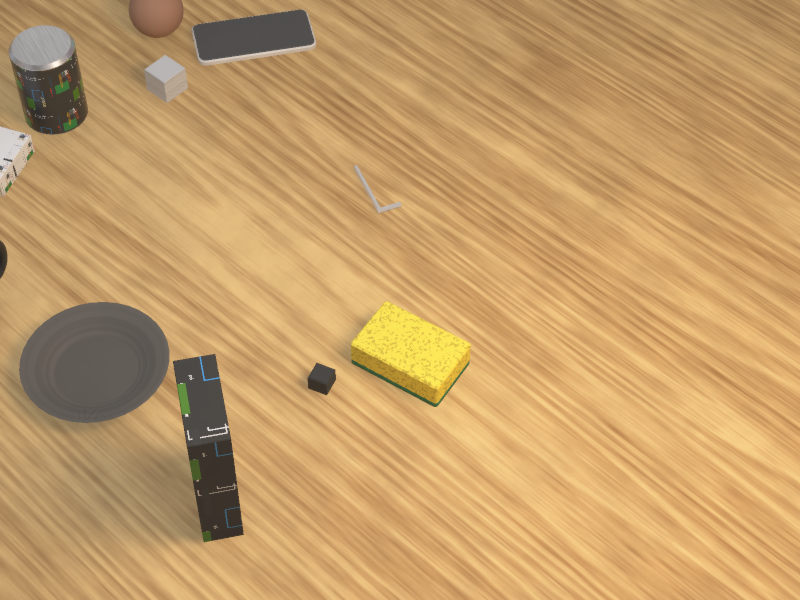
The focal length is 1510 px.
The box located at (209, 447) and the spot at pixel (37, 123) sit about 61 cm from each other.
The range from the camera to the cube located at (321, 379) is 153 cm.
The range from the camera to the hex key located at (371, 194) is 171 cm.
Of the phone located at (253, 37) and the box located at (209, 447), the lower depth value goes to the box.
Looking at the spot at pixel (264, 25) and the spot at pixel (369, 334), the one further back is the spot at pixel (264, 25).
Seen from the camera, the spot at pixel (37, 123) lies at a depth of 175 cm.
